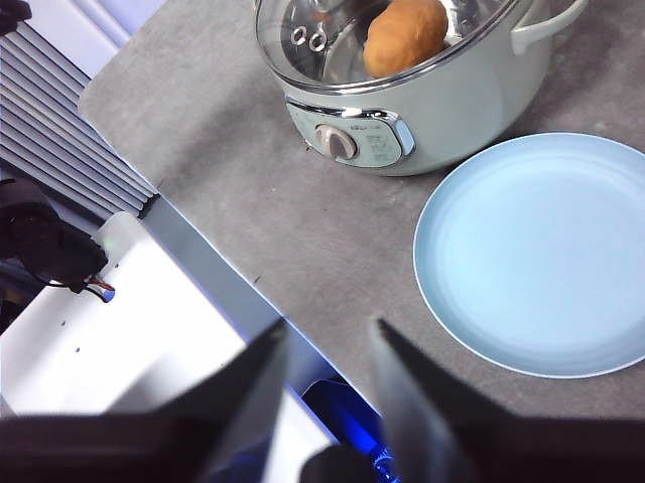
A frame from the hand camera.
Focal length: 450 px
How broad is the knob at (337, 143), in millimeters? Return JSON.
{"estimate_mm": 35}
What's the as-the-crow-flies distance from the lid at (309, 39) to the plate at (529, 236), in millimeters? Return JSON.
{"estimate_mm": 282}
